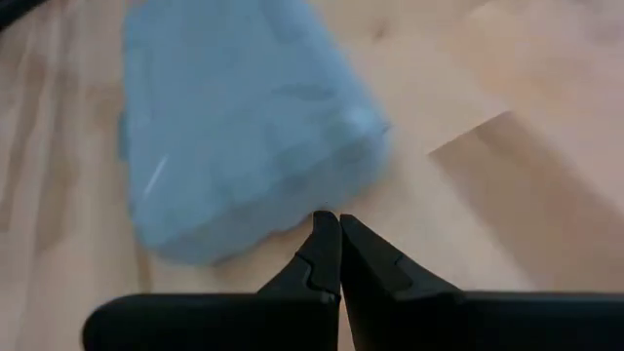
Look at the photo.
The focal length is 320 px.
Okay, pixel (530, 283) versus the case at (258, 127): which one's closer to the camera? Pixel (530, 283).
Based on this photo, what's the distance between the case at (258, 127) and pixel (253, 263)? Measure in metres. ~0.070 m.
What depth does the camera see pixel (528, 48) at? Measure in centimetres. ~16.2 cm.
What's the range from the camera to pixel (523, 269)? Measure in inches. ~4.8 in.
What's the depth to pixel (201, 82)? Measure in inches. ~6.9 in.
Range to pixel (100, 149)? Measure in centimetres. ~25.2 cm.
